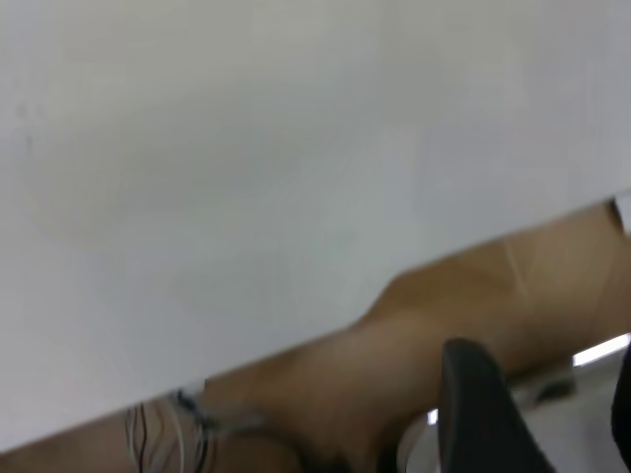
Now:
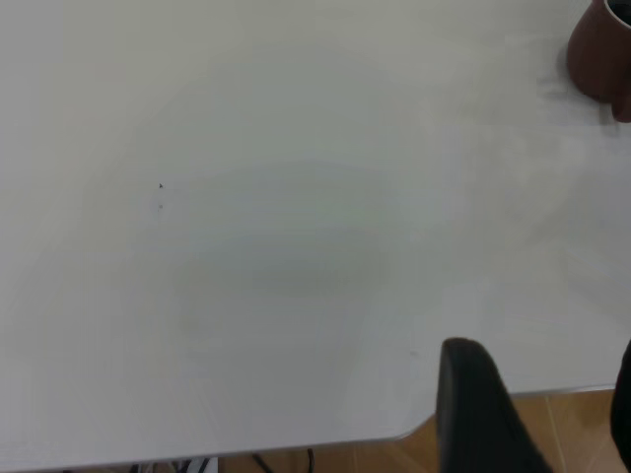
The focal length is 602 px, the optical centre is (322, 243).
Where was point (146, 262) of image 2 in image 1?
[32, 207]
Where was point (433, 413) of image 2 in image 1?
[378, 291]
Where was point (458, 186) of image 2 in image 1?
[359, 35]
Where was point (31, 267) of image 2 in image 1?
out of view
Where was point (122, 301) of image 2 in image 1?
[20, 256]
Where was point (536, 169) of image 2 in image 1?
out of view
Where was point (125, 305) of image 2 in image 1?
[25, 261]
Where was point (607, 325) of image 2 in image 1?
[537, 157]
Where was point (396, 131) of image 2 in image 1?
out of view
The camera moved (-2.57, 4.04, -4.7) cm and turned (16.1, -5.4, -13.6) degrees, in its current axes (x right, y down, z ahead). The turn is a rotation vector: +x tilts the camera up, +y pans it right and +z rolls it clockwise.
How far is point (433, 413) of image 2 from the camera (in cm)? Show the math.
Match in image 1: (378, 291)
Lens distortion: small
Corrected for the turn = (378, 291) rotated by (-16.1, 5.4, 13.6) degrees = (406, 491)
Disparity in y = 491 - 413 = 78 px
Pixels from centre = 491 - 243 = 248 px
Depth = (focal length * move down - pixels from centre * move ahead) / disparity = (602 * 4.04 - 248 * (-4.7)) / 78 = (2432.08 - (-1165.6)) / 78 = 3597.68 / 78 = 46.1 cm
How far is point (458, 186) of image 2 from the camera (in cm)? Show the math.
Match in image 1: (359, 35)
Lens distortion: small
Corrected for the turn = (359, 35) rotated by (-16.1, 5.4, 13.6) degrees = (440, 229)
Disparity in y = 229 - 186 = 43 px
Pixels from centre = 229 - 243 = -14 px
Depth = (focal length * move down - pixels from centre * move ahead) / disparity = (602 * 4.04 - (-14) * (-4.7)) / 43 = (2432.08 - 65.8) / 43 = 2366.28 / 43 = 55.0 cm
